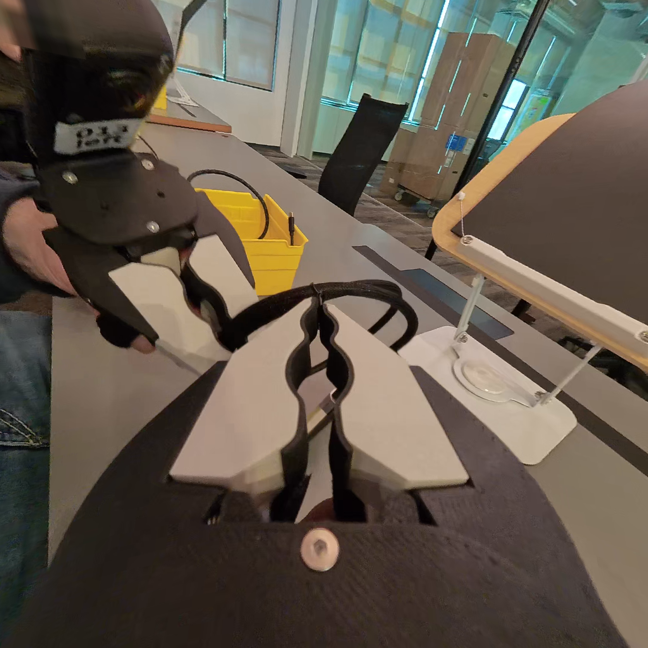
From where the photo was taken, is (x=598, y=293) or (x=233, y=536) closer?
(x=233, y=536)

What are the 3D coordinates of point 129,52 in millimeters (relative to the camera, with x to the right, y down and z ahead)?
(-67, -93, 110)

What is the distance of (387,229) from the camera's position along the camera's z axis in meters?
3.21

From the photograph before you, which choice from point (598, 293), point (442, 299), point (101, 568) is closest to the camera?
point (101, 568)

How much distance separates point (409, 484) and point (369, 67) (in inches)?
247.27

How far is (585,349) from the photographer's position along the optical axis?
6.019ft

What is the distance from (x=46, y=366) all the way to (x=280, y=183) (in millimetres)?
963

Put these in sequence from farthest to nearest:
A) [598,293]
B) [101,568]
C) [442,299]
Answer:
[442,299], [598,293], [101,568]

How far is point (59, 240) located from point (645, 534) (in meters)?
0.55

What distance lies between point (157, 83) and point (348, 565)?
0.573 ft

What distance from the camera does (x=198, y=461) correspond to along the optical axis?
65 millimetres

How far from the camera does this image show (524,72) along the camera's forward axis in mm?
4510

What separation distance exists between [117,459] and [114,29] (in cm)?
13.5

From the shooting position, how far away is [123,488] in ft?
0.20

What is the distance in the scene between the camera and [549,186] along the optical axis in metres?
0.38

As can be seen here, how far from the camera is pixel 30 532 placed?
0.770ft

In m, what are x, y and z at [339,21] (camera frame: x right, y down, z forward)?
(0.202, -4.063, 4.403)

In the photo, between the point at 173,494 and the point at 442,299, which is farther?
the point at 442,299

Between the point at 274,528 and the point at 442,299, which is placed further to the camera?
the point at 442,299

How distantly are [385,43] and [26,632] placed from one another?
641.5 centimetres

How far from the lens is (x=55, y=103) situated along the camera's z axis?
4.75 inches

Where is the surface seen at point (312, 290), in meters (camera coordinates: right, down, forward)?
(-0.006, -0.016, 0.158)

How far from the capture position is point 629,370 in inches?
62.40
